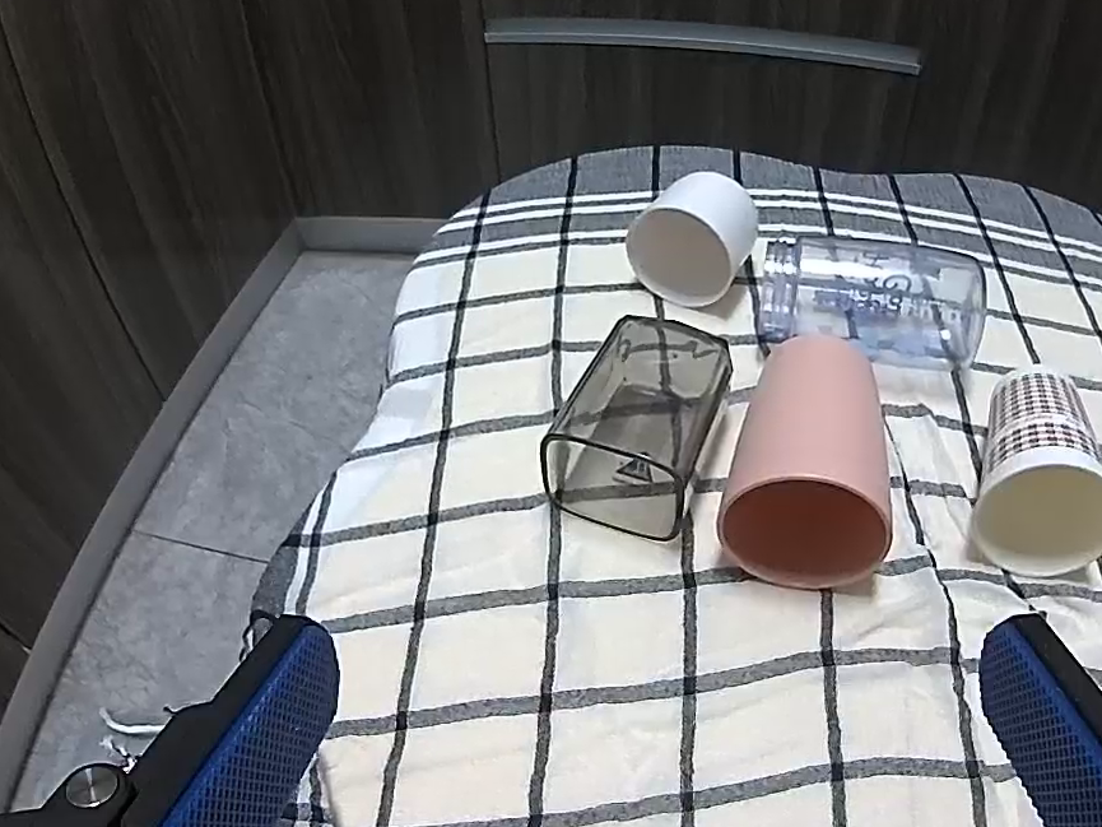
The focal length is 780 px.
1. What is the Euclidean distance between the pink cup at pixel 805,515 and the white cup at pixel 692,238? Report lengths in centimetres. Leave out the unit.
17.8
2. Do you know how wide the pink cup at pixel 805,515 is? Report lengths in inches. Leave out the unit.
2.5
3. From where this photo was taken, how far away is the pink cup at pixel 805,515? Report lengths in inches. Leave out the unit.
13.5
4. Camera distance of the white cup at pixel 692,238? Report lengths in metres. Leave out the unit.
0.438
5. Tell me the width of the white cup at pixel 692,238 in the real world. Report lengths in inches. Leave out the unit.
2.4
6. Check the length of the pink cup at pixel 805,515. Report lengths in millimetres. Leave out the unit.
118
